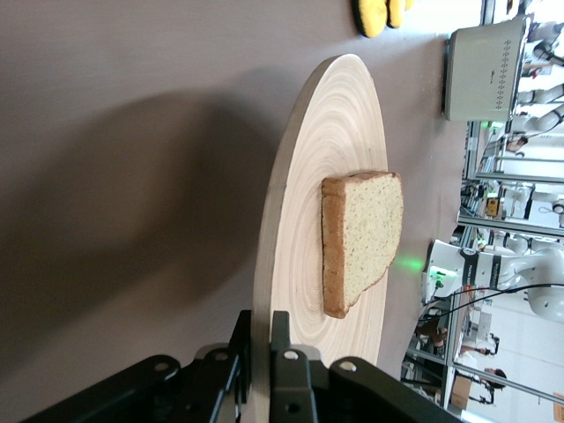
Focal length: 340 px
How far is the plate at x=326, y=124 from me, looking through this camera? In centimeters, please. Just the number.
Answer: 23.9
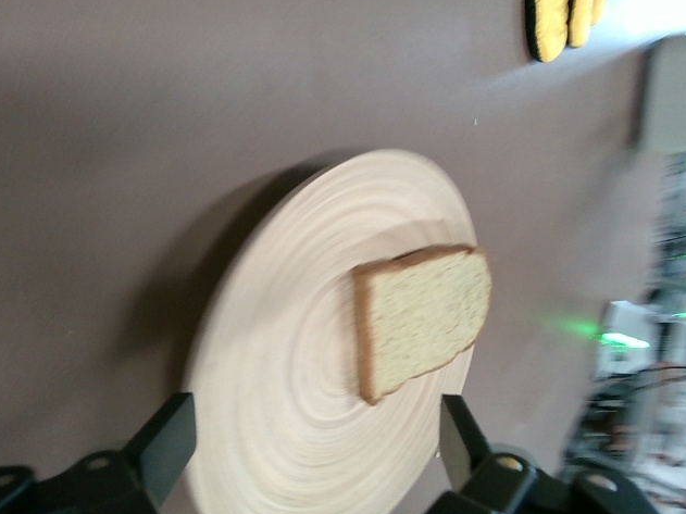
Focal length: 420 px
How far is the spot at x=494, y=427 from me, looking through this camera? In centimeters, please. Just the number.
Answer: 63.5
